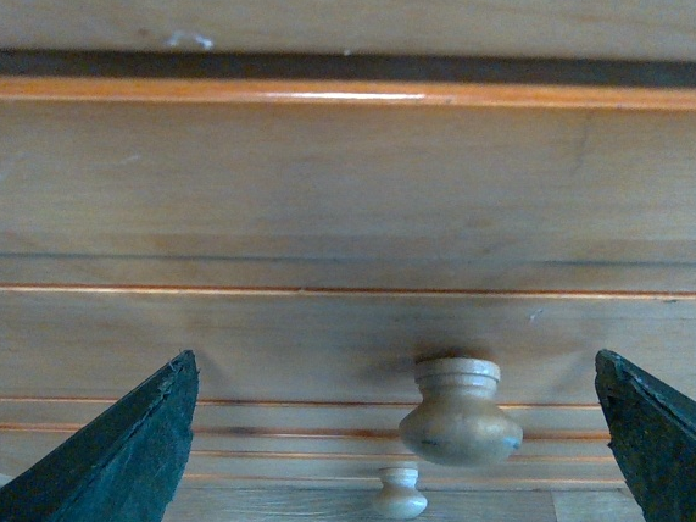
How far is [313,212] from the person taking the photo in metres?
0.062

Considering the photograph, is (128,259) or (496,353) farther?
(496,353)

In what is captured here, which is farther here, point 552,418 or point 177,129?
point 552,418

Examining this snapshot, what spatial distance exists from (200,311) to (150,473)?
0.092 feet

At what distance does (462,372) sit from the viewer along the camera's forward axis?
100mm

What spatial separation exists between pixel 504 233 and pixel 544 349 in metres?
0.046

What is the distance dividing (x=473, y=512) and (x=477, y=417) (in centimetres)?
34.3

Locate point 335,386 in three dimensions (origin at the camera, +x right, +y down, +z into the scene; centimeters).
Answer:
(-0.3, 3.1, 12.2)

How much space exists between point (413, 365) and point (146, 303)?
58mm

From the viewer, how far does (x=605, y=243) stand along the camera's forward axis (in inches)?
2.63

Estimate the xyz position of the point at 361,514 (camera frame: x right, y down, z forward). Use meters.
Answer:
(0.011, 0.200, 0.384)

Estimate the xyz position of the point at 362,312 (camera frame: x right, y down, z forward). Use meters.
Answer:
(0.003, 0.009, 0.087)

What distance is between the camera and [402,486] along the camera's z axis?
225 millimetres

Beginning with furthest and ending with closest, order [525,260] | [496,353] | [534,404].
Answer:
[534,404], [496,353], [525,260]

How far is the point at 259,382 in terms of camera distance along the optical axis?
12.0 centimetres

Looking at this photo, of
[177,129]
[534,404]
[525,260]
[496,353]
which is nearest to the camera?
[177,129]

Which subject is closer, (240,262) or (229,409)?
(240,262)

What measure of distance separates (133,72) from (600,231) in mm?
59

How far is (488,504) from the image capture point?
38.7cm

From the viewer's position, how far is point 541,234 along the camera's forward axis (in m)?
0.065

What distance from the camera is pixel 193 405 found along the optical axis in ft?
0.322

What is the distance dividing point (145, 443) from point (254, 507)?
0.354 metres

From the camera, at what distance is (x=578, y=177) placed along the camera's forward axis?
55mm
